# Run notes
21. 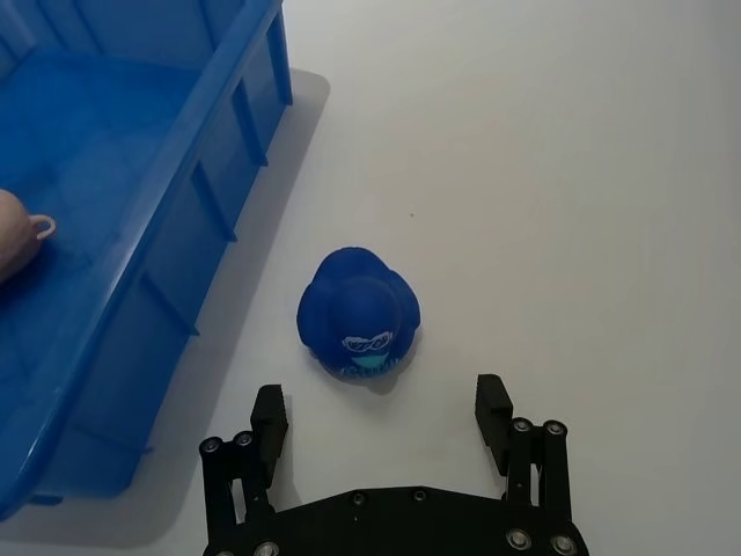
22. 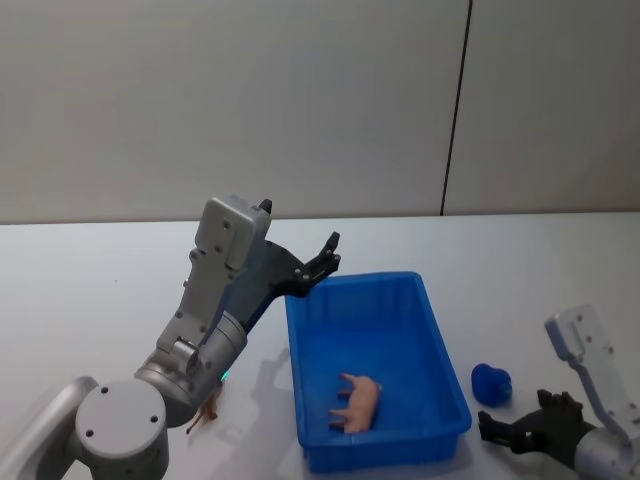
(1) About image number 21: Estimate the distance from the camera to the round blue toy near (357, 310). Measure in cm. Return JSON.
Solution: {"result_cm": 15}
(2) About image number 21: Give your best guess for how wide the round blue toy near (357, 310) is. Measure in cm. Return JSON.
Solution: {"result_cm": 5}
